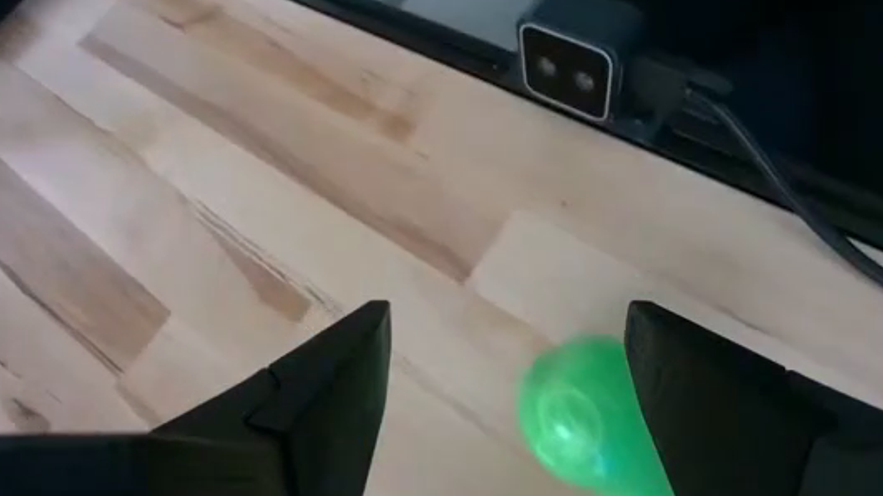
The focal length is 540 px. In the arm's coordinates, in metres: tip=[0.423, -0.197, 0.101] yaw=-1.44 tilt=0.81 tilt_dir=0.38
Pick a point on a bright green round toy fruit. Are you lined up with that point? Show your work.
Bright green round toy fruit: at (590, 440)
Going straight down, the gripper lands at: (557, 381)
Error right in the image ~ 0.009 m
Error up in the image ~ -0.017 m
Image right, in the arm's axes = (cos(yaw), sin(yaw)) = (cos(-1.44), sin(-1.44)) = (0.130, -0.991)
Image up, in the arm's axes = (-sin(yaw), cos(yaw)) = (0.991, 0.130)
Move = error right * image right + error up * image up = 0.009 * (0.130, -0.991) + (-0.017) * (0.991, 0.130) = (-0.016, -0.011) m
New position = tip + move = (0.423, -0.197) + (-0.016, -0.011) = (0.407, -0.208) m
Distance to move = sqrt((-0.016)**2 + (-0.011)**2) = 0.019 m
Lined up (within 0.02 m)? 0.019 < 0.02, so yes
